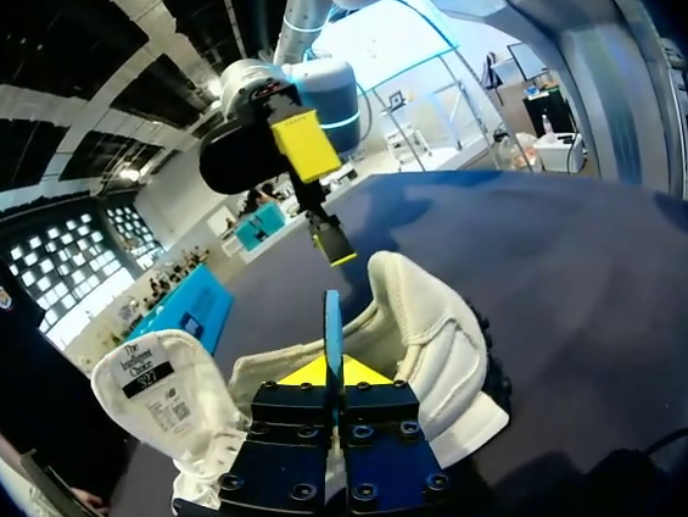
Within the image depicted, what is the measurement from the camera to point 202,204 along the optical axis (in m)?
6.415

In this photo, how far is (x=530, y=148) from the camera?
157.7cm

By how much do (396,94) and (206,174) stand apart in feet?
12.734

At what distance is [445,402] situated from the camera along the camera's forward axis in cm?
9.6

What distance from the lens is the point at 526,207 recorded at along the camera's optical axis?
0.261 m

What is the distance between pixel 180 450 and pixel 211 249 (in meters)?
7.167

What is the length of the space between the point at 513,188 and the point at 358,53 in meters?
1.860

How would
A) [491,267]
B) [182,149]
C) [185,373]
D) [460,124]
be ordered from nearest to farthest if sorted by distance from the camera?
1. [185,373]
2. [491,267]
3. [460,124]
4. [182,149]

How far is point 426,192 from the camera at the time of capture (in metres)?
0.497

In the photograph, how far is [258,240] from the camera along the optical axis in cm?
149.5

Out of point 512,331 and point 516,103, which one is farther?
point 516,103

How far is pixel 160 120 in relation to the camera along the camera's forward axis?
4.706 m

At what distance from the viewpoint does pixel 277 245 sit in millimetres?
928

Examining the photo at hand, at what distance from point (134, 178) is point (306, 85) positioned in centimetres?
874.1

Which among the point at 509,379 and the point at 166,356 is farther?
the point at 509,379

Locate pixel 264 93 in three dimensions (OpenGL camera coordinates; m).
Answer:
(-0.056, 0.119, -0.152)

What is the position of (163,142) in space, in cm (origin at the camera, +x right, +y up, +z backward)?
(-502.2, 327.9, -537.7)

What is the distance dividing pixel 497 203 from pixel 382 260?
28.8cm

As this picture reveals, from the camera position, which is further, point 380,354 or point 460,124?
point 460,124

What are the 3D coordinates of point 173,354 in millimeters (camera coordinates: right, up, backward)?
(-97, -55, -117)

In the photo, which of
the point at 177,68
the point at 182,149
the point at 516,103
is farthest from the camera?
the point at 182,149

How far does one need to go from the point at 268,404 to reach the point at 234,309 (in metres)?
0.596

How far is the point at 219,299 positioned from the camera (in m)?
0.620
